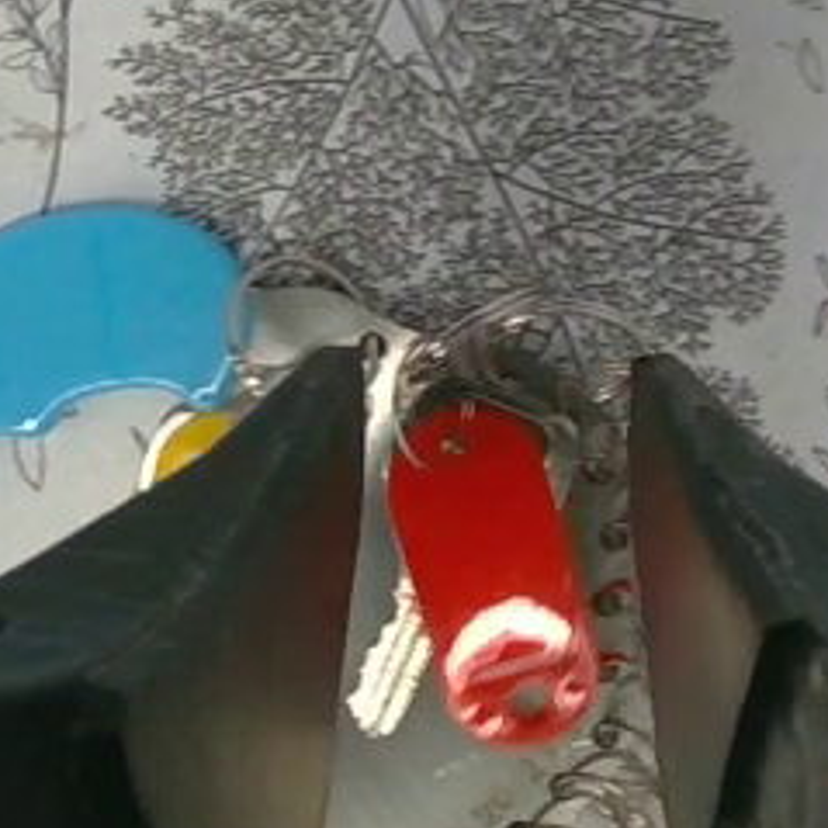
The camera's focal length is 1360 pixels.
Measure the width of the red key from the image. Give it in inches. 0.8
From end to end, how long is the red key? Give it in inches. 1.8
